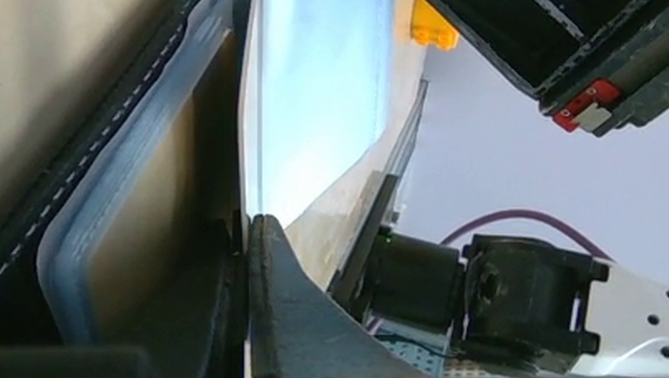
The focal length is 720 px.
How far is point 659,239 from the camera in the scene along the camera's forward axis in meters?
0.805

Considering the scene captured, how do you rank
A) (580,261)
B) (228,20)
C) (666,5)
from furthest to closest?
1. (580,261)
2. (666,5)
3. (228,20)

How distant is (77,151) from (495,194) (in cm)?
76.1

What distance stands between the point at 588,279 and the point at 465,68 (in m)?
0.345

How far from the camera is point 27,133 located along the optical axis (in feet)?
0.285

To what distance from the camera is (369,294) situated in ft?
1.633

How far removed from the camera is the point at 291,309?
0.095m

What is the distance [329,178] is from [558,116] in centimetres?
7.3

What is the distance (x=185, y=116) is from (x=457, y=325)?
39.7 centimetres

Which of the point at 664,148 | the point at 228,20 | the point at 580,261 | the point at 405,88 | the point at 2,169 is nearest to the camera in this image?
the point at 2,169

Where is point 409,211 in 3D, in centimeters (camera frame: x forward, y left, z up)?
(86.1, -8.4, -2.5)

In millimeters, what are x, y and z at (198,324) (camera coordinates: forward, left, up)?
(89, 17, -17)

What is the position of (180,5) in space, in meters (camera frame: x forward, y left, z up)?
(0.113, 0.025, 0.030)

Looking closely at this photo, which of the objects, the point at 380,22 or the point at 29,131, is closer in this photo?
the point at 29,131

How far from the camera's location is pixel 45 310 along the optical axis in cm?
9.4

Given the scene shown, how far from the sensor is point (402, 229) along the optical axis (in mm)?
873

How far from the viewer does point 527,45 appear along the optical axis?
22.5 centimetres

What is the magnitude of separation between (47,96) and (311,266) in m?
0.266

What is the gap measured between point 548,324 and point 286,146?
13.21 inches

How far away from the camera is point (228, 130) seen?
0.516 feet

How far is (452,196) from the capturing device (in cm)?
84.1

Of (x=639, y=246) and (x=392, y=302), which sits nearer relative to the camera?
(x=392, y=302)
